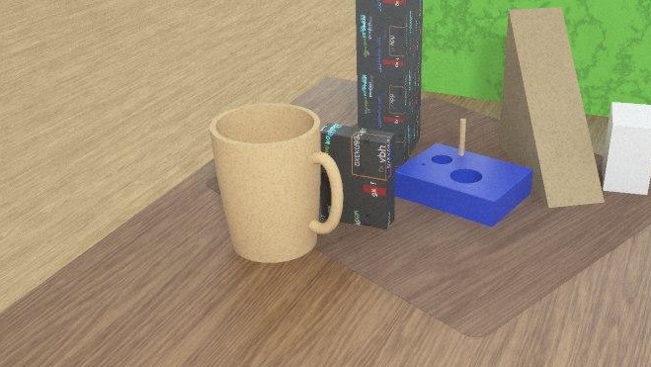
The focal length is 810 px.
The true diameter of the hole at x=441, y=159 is 0.02 metres.
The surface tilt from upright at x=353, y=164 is 0 deg.
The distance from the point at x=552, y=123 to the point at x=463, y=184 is 0.12 metres.
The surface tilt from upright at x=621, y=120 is 89 deg.
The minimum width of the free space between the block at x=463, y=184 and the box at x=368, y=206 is 0.04 metres.
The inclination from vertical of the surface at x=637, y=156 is 0 deg.
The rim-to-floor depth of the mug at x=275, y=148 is 0.11 metres.
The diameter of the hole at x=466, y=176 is 0.03 metres.
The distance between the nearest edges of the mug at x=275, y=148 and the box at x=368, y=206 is 0.01 metres.
